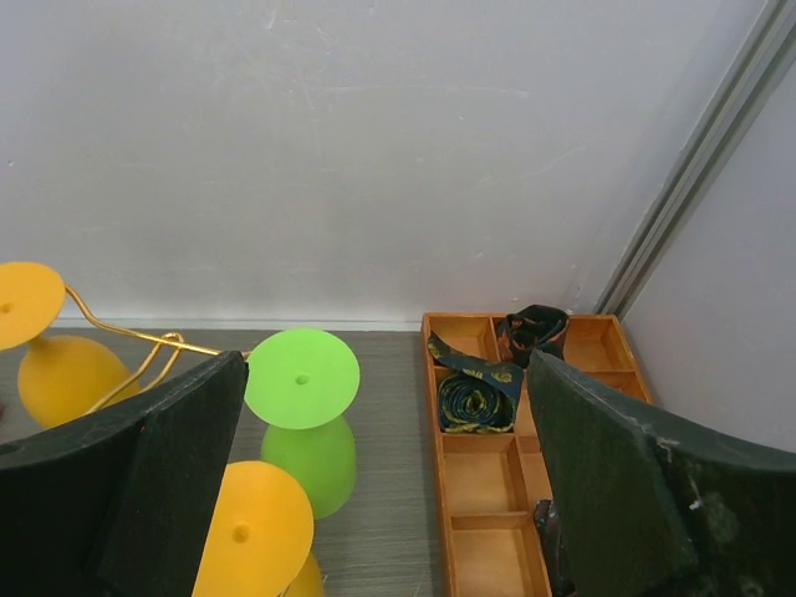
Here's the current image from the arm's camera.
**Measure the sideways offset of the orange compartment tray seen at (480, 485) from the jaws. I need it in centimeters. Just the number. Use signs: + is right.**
+10

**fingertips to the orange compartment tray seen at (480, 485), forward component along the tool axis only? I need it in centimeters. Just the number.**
11

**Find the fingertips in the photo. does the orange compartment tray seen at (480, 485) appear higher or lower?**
lower

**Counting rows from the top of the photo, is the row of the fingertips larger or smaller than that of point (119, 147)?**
larger

